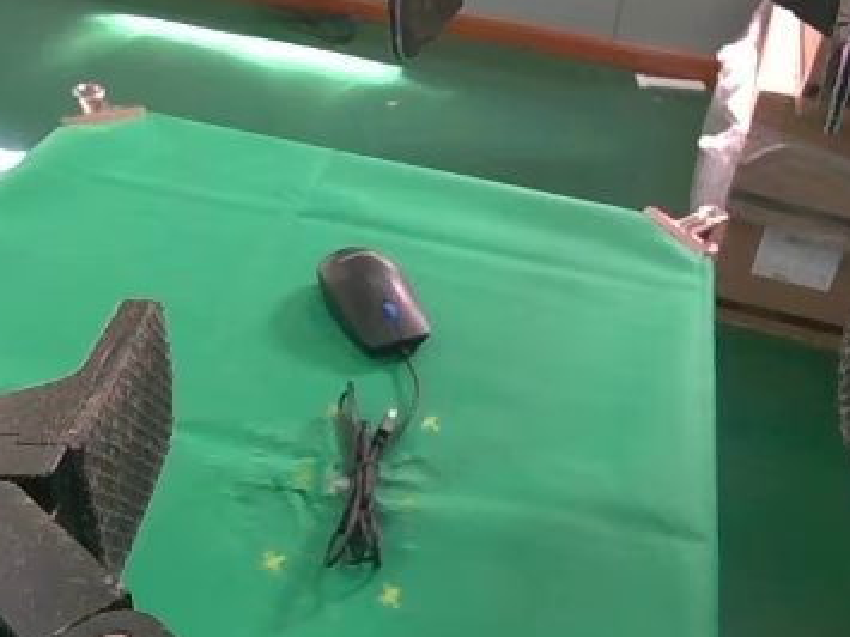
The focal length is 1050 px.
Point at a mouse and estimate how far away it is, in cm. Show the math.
Pixel: (374, 300)
Opposite edges: (336, 323), (407, 284)
Size in the image = √((407 - 336)² + (323 - 284)²) = 81 px
Real size ≈ 5.8 cm
Depth = focal length × real size / size in the image = 1050 × 5.8 / 81 = 75.2 cm
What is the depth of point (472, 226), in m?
0.86
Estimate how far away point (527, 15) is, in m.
3.17
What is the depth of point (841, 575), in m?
1.61
